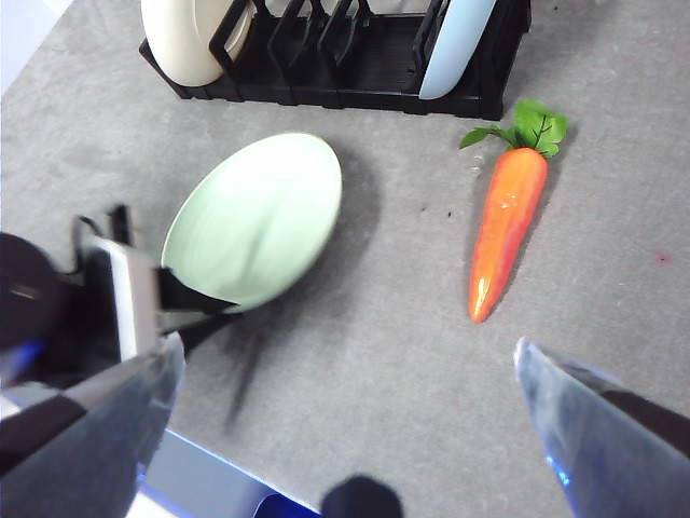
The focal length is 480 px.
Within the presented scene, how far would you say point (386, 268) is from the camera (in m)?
0.415

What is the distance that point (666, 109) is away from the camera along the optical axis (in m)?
0.390

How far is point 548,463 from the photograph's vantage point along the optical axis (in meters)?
0.315

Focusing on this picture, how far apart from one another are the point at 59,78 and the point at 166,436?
60.8 centimetres

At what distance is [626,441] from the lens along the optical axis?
0.091 meters

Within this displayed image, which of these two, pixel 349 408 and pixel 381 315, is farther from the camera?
pixel 381 315

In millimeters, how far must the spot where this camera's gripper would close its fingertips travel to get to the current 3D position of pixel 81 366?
215

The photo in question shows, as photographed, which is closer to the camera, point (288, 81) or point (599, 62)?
point (599, 62)

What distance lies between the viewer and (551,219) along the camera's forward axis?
38.3 cm

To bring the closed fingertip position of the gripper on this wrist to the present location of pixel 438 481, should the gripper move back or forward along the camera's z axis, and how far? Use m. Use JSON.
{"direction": "forward", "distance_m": 0.198}

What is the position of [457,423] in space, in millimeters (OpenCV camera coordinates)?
(73, 117, 344)

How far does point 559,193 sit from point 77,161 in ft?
1.916

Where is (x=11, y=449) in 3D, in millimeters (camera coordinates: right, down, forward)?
(-53, 30, 74)

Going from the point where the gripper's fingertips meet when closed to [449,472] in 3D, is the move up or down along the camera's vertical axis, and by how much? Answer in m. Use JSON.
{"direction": "down", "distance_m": 0.120}

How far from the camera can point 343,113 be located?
51.1 centimetres

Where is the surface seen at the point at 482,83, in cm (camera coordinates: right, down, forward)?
(10.8, -14.7, 41.1)

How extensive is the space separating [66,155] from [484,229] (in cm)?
56.9

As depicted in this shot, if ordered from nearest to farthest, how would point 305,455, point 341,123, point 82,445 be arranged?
point 82,445, point 305,455, point 341,123

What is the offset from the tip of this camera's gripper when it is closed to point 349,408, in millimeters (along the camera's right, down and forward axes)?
(-3, 90, 241)

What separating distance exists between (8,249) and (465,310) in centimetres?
29.6

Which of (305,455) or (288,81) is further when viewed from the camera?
(288,81)

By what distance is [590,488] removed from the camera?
0.102 meters

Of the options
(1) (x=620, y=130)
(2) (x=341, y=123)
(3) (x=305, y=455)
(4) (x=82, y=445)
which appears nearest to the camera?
(4) (x=82, y=445)

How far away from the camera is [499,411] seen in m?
0.338

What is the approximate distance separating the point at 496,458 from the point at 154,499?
0.291 metres

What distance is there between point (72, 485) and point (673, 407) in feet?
1.103

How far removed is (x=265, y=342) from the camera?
16.69 inches
